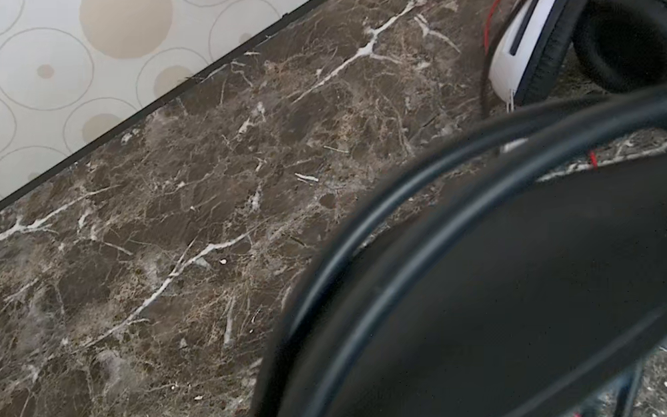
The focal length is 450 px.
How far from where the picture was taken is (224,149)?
49.8 centimetres

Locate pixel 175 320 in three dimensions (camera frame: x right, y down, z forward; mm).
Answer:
(-160, 104, 433)

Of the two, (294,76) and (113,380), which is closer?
(113,380)

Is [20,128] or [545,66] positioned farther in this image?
[20,128]

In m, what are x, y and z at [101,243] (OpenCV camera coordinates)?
(-0.266, 0.038, 0.477)

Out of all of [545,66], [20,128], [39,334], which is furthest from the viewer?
[20,128]

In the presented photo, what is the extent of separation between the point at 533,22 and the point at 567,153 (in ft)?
1.157

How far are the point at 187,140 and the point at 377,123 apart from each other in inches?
8.68

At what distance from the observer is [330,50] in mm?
525

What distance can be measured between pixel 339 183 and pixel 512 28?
19.6 cm

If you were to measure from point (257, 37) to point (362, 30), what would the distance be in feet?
0.457

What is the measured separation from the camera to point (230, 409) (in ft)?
1.303

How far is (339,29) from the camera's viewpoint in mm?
534

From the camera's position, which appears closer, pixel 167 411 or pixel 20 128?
pixel 167 411

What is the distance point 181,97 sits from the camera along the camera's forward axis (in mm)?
534

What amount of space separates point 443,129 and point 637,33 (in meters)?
0.160

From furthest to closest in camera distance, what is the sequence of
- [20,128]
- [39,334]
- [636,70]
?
[20,128], [39,334], [636,70]

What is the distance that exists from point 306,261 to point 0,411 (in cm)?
35.1

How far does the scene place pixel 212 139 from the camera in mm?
505

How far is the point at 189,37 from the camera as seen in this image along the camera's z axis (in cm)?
53.4

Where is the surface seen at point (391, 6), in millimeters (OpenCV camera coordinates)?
(63, -222, 534)

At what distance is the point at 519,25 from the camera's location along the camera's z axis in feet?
1.281

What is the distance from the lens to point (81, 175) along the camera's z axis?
1.692ft
